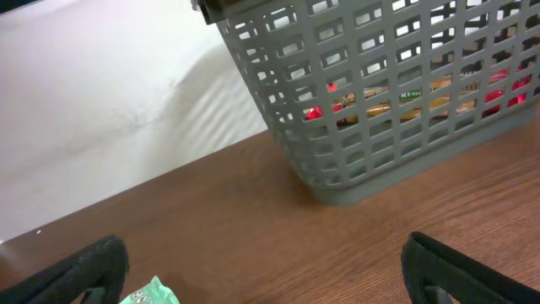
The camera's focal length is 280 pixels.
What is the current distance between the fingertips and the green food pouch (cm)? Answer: 28.2
